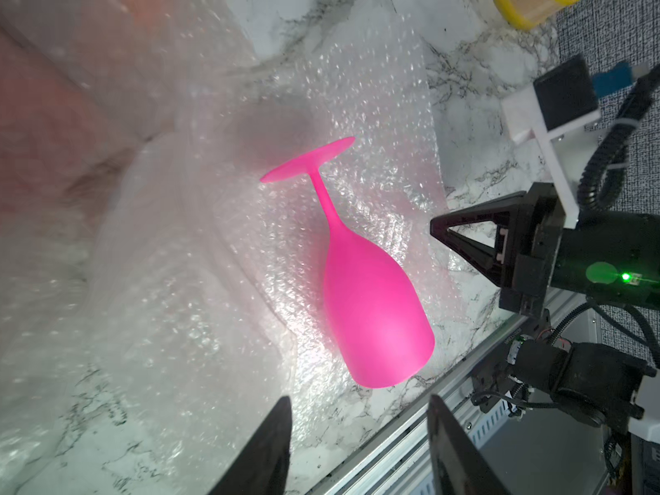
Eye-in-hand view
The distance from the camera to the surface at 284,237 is 24.6 cm.
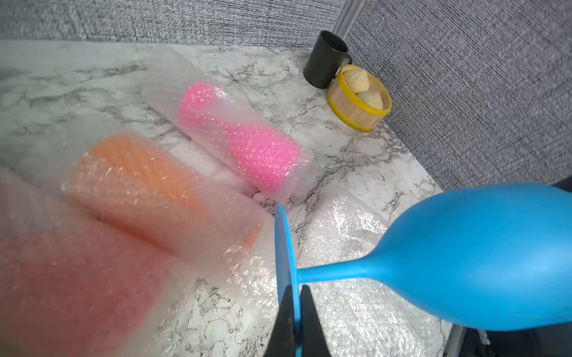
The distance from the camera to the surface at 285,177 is 27.0 cm.
